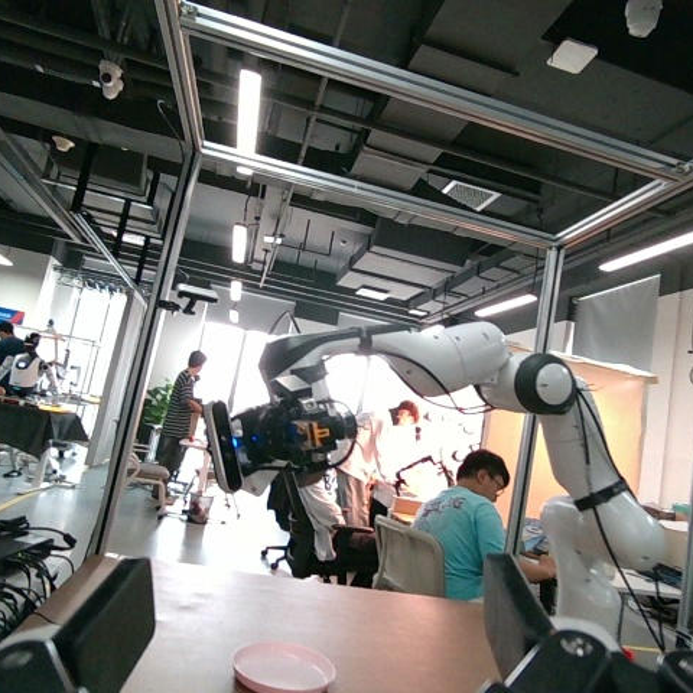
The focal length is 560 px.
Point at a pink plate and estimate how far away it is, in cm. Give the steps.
Position in the image: (283, 667)
Opposite edges: (233, 667), (334, 667)
Span in the image = 334 - 233 = 101 px
Physical span ~ 18.4 cm
Depth = focal length * physical span / span in the image = 560 * 18.4 / 101 = 102.0 cm
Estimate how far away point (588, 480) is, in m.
0.979
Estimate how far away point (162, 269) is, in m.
1.554
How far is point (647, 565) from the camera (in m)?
0.948
